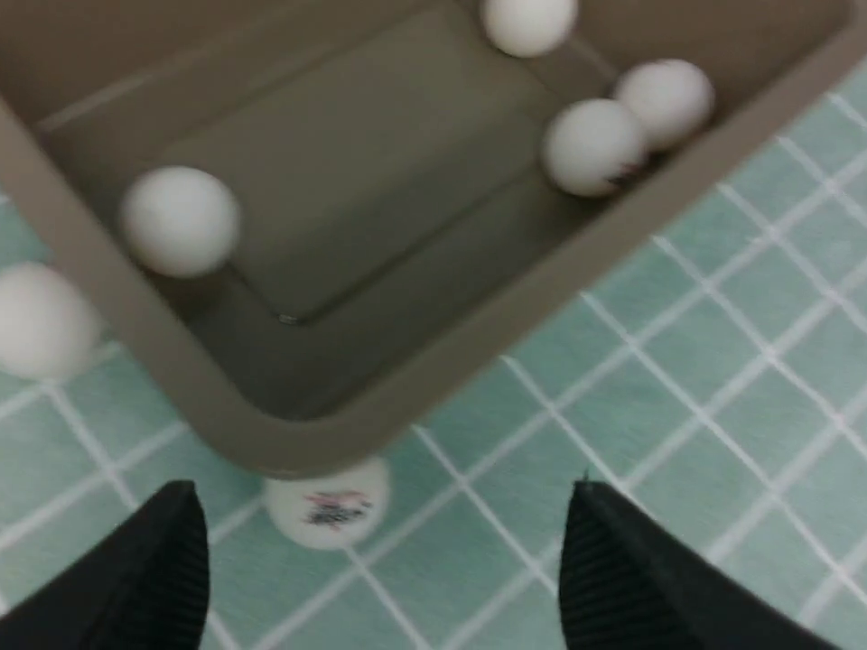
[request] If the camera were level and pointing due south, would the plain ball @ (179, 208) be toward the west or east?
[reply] east
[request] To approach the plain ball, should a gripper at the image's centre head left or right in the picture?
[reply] left
